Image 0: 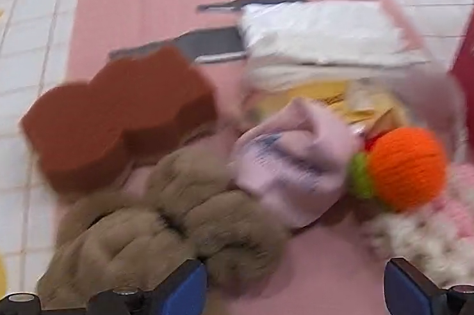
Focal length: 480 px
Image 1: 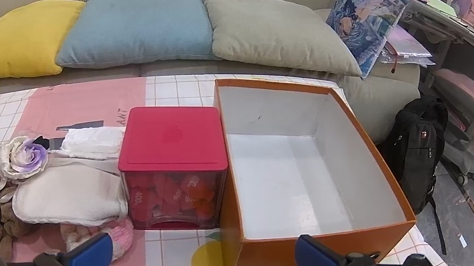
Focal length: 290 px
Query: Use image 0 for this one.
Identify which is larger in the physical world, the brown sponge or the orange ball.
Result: the brown sponge
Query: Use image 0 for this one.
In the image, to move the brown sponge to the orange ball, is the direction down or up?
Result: down
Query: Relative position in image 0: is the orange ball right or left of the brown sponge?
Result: right
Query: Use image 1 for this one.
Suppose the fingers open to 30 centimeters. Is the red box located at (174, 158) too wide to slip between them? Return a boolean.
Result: false
